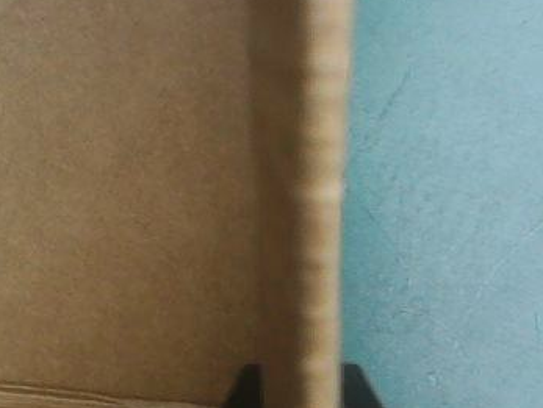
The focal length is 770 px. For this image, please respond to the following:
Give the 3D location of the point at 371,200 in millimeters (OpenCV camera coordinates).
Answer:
(42, -1, 322)

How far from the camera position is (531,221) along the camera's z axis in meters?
0.315

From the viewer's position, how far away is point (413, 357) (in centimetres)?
30.7

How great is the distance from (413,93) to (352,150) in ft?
0.120

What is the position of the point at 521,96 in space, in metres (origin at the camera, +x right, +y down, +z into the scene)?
(0.106, -0.046, 0.327)

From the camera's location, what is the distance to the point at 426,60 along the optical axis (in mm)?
334

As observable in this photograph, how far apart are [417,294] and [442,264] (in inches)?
0.63

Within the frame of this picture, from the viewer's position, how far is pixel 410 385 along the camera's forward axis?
30.5 cm

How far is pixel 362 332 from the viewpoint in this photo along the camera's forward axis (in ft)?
1.020

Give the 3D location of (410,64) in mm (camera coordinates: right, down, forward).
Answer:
(60, -60, 334)

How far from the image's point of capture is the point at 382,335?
1.017 feet

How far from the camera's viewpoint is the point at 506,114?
32.6 centimetres

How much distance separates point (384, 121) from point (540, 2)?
8.6 centimetres

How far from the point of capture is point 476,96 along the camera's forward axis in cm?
32.9

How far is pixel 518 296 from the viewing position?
309 millimetres

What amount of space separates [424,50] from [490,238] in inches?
3.39

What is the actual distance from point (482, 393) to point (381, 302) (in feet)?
0.173

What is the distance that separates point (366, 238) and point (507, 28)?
0.363ft
